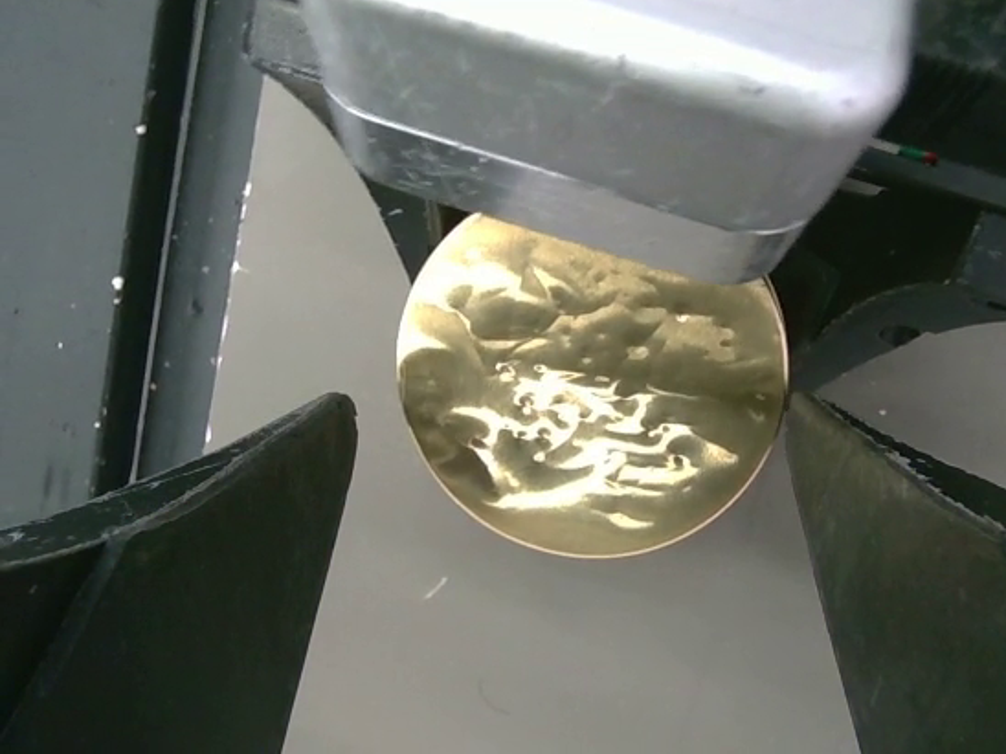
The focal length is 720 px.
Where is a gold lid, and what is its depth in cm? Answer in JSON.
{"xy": [593, 395], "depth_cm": 14.8}
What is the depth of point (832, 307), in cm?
15.1
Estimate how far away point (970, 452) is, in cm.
20.4
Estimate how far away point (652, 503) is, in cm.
15.0
